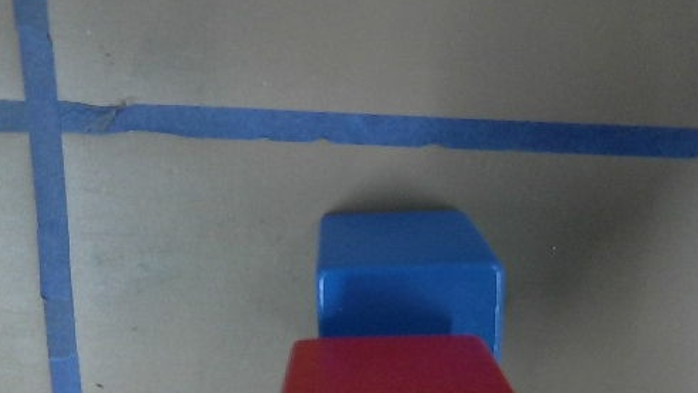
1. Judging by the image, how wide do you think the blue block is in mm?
Looks like 48 mm.
